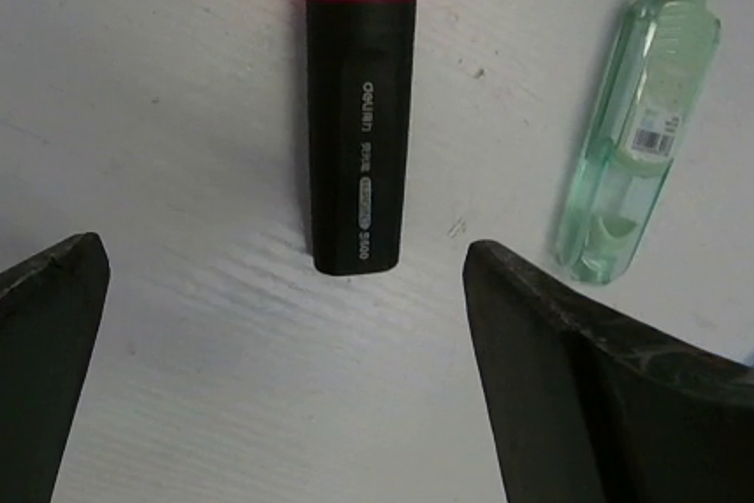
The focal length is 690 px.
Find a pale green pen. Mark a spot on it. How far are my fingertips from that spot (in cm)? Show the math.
Where the fingertips would meet: at (281, 253), depth ≈ 14.9 cm
Pale green pen: at (665, 46), depth ≈ 18.8 cm
Ahead = object depth − fingertip depth = 18.8 − 14.9 = 3.9 cm
Right of the fingertips ≈ 10.4 cm
Down from the fingertips ≈ -5.2 cm
Total distance = √(ahead² + right² + down²) = √(3.9² + 10.4² + (-5.2)²) = 12.3 cm
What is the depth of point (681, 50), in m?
0.189
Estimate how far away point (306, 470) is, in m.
0.213
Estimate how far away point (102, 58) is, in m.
0.168
